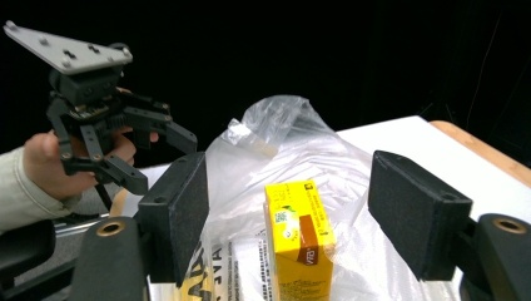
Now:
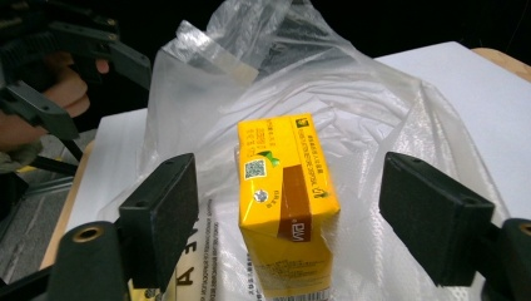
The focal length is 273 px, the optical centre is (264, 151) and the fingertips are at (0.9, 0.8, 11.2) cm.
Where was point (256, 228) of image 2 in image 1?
[284, 254]
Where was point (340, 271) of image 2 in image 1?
[336, 291]
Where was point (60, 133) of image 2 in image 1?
[139, 189]
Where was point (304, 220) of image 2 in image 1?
[314, 248]
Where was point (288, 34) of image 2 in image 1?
[297, 125]
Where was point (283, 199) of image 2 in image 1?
[300, 236]
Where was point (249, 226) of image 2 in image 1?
[281, 252]
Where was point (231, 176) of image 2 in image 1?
[247, 223]
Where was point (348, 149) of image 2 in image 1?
[338, 203]
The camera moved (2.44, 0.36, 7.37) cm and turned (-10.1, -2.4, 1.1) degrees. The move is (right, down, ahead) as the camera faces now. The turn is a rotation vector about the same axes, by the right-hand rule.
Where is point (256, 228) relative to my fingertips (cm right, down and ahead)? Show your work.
Match in image 1: (284, 254)
Lens distortion: small
With the camera's turn undone = (284, 254) rotated by (10.1, 2.4, -1.1) degrees = (296, 202)
Disparity in x = 296 − 256 = 40 px
Pixels from centre = 296 − 264 = 32 px
Depth = (focal length × move right − pixels from centre × move ahead) ÷ disparity = (273 × 2.44 − 32 × 7.37) ÷ 40 = (666.12 − 235.84) ÷ 40 = 430.28 ÷ 40 = 10.8 cm
Right of the camera = (x − centre x) × depth ÷ focal length = (256 − 264) × 10.8 ÷ 273 = -0.3 cm
Down from the camera = (y − centre y) × depth ÷ focal length = (228 − 151) × 10.8 ÷ 273 = 3.0 cm
Offset = (right, down, depth) − fingertips = (-0.3, 3.0, 10.8) − (0.9, 0.8, 11.2) = (-1.2, 2.2, -0.4) cm
Between the fingers? no
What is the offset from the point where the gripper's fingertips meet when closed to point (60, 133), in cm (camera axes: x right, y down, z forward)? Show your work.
Match in image 1: (139, 189)
Lens distortion: small
With the camera's turn undone = (139, 189) rotated by (10.1, 2.4, -1.1) degrees = (154, 143)
Disparity in x = 154 − 60 = 94 px
Pixels from centre = 154 − 264 = -110 px
Depth = (focal length × move right − pixels from centre × move ahead) ÷ disparity = (273 × 2.44 − (-110) × 7.37) ÷ 94 = (666.12 − (-810.7)) ÷ 94 = 1476.82 ÷ 94 = 15.7 cm
Right of the camera ≈ -11.9 cm
Down from the camera ≈ -1.1 cm
Offset = (right, down, depth) − fingertips = (-11.9, -1.1, 15.7) − (0.9, 0.8, 11.2) = (-12.8, -1.9, 4.5) cm
Between the fingers? no
